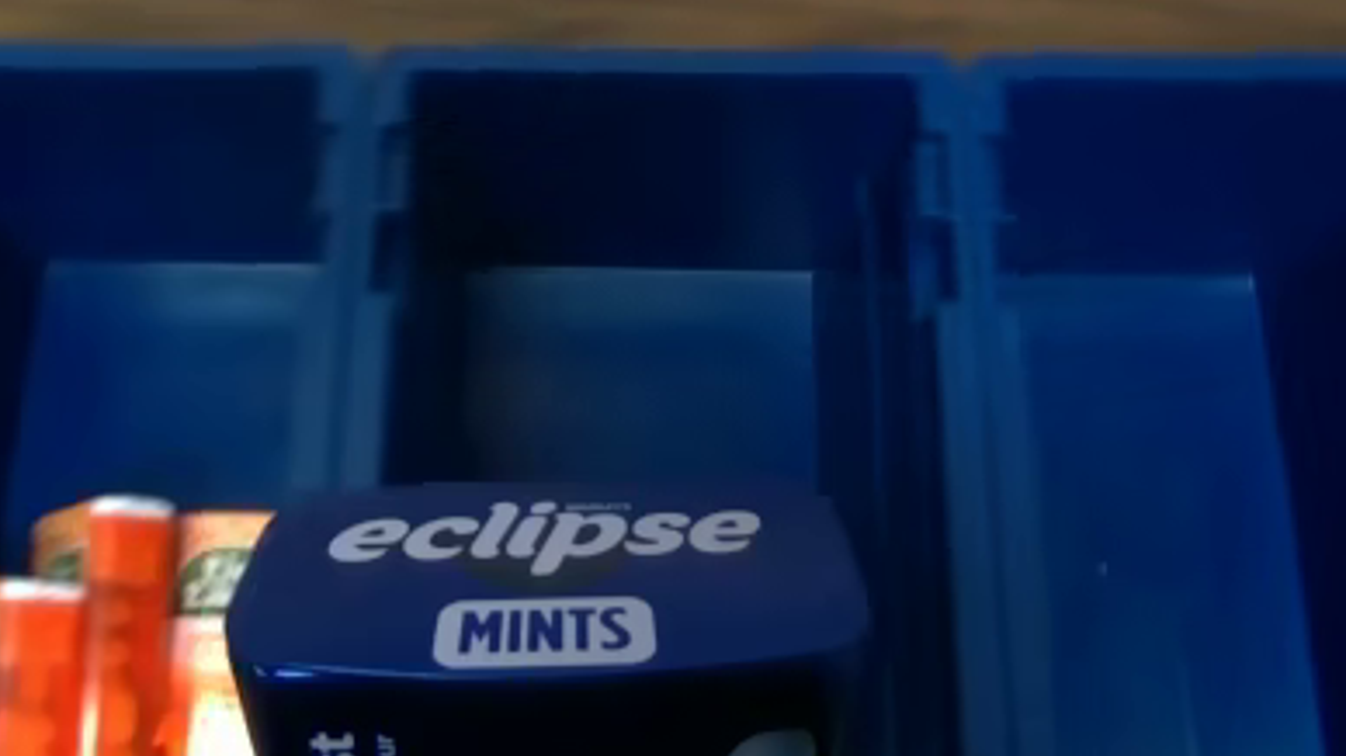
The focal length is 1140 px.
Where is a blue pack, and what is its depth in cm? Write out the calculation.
Position in the image: (539, 657)
Edges: (258, 754), (827, 754)
Apparent size = 827 − 258 = 569 px
Physical size ≈ 3.4 cm
Depth = focal length × physical size ÷ apparent size = 1140 × 3.4 ÷ 569 = 6.8 cm
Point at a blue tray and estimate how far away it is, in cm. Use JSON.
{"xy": [1181, 348], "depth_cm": 25.0}
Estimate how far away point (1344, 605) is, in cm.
22.0
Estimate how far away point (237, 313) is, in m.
0.253
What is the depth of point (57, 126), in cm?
20.6
